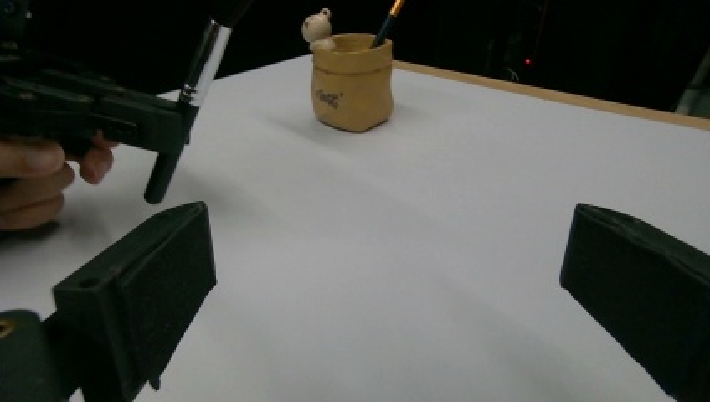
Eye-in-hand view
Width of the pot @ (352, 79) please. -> 76 millimetres
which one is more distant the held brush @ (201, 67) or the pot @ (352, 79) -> the pot
